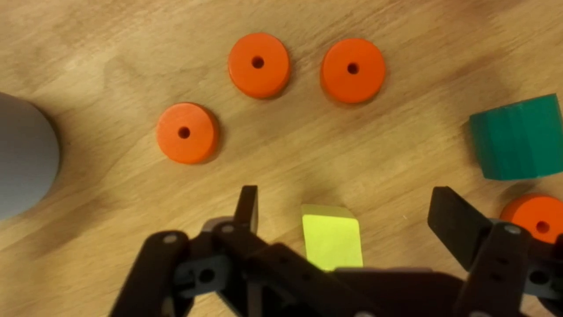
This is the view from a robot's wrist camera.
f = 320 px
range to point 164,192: 8 in
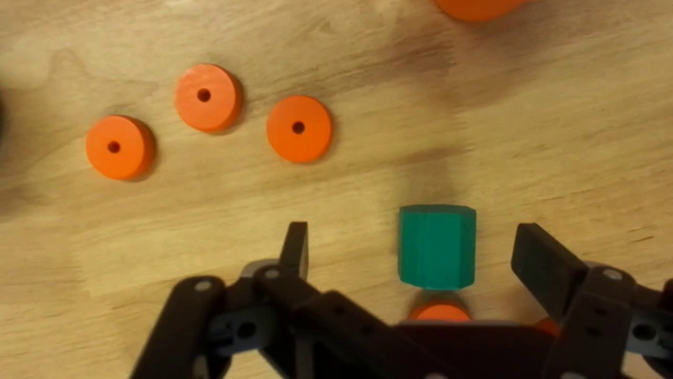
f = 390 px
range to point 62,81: 9 in
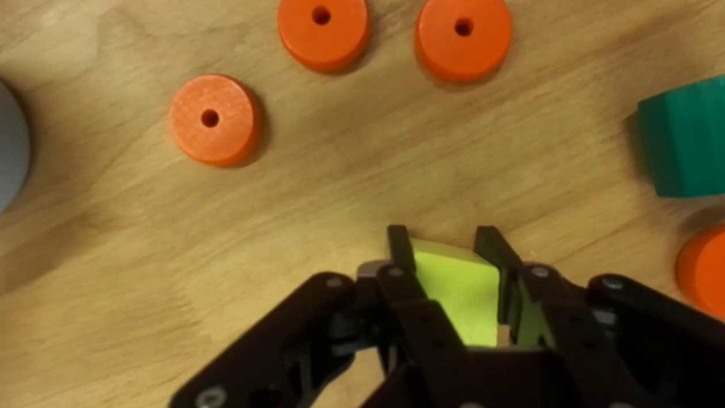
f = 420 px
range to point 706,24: 7 in
